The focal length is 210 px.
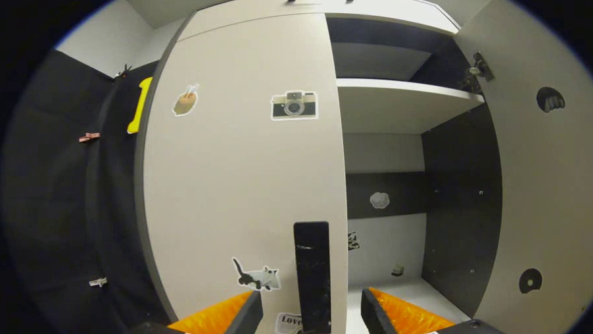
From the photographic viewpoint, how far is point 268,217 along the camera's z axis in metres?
0.208

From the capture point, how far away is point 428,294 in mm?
349

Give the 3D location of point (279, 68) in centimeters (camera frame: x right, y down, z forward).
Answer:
(-2.3, -13.7, 23.3)

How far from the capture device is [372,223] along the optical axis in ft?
1.611

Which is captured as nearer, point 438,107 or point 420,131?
point 438,107

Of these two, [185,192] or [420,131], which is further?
[420,131]

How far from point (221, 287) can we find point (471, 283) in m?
0.424

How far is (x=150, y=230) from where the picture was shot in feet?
0.726

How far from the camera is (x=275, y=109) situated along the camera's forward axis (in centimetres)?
22.4

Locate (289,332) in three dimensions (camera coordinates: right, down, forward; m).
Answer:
(-0.015, 0.228, 0.187)

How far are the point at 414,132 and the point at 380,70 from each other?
20.1cm

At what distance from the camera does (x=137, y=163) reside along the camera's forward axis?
0.765 ft

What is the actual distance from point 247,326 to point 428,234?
0.523 metres

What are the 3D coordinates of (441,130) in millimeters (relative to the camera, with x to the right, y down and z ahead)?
(314, -104, 386)

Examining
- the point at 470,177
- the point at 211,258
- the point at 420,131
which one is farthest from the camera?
the point at 420,131

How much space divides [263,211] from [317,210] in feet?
0.177

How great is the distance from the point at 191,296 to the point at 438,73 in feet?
2.045

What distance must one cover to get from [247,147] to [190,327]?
0.623 feet

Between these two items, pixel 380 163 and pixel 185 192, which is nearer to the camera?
pixel 185 192

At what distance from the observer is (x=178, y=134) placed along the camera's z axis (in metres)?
0.234

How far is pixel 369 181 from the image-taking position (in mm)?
498

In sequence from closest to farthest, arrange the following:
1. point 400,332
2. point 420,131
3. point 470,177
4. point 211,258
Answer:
point 400,332 < point 211,258 < point 470,177 < point 420,131

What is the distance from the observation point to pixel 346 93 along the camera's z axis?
11.30 inches
